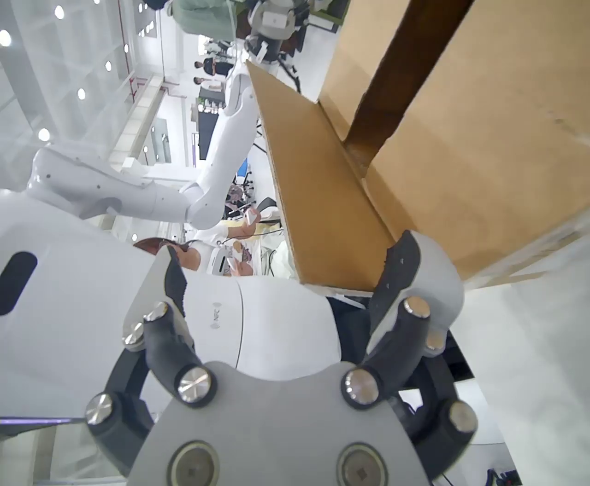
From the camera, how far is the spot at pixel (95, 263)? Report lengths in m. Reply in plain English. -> The range from the camera to the spot at pixel (95, 263) is 0.265 m.
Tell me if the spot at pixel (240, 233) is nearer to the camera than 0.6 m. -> no
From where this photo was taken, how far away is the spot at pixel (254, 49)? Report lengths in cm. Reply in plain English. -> The spot at pixel (254, 49) appears at a camera distance of 37.1 cm.
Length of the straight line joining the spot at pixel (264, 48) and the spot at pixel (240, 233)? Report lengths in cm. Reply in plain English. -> The real-world distance between the spot at pixel (264, 48) and the spot at pixel (240, 233) is approximately 90.5 cm.
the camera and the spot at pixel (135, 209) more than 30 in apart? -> no
